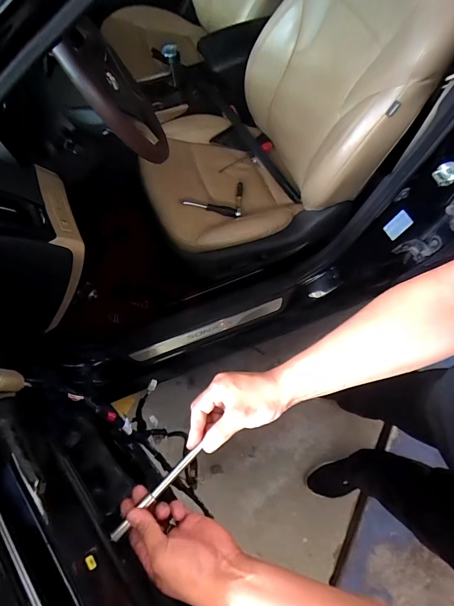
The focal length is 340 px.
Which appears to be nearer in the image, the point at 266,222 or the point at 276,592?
the point at 276,592

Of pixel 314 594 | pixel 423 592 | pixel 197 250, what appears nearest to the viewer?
pixel 314 594

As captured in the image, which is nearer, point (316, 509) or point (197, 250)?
point (197, 250)

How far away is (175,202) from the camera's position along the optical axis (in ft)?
3.473

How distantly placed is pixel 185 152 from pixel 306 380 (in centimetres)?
96.9

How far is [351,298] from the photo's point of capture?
4.233ft

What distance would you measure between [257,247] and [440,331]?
0.787 meters

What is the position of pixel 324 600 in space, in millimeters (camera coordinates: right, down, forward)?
(95, 289, 335)

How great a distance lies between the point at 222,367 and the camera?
1.542m

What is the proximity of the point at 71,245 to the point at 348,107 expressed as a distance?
2.440ft

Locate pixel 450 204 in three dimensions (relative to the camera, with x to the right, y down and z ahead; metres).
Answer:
(0.556, -0.245, 0.855)

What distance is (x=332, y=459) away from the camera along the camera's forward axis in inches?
53.66

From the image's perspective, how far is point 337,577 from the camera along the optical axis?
3.999ft

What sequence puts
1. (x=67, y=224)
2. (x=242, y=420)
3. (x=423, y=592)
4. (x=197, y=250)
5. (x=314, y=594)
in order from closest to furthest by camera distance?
(x=314, y=594) → (x=242, y=420) → (x=67, y=224) → (x=197, y=250) → (x=423, y=592)

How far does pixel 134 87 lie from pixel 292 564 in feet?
5.210

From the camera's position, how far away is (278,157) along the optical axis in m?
1.300

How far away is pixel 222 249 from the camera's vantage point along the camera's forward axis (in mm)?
1096

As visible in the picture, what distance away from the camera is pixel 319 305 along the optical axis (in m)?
1.282

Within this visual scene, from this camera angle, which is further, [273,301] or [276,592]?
[273,301]

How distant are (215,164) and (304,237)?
40.8 centimetres

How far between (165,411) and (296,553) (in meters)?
0.722

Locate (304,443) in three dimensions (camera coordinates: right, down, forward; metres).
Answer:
(0.308, 0.559, 1.375)

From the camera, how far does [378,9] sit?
586 mm
